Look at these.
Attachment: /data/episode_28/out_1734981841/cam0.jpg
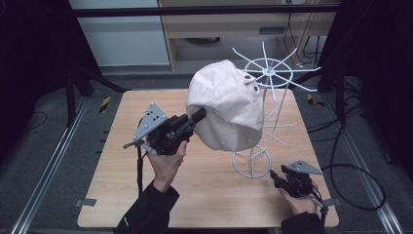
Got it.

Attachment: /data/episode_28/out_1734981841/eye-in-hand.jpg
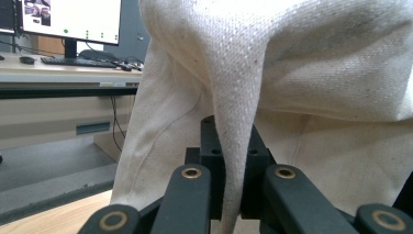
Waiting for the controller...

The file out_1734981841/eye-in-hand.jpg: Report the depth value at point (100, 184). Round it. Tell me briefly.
The camera is separated from point (100, 184) by 5 ft.
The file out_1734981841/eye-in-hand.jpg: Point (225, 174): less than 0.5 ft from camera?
yes
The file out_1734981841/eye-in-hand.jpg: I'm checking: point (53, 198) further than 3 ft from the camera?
yes
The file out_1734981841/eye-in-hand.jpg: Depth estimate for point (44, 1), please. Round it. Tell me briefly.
Along the camera's viewing axis, point (44, 1) is 4 ft out.
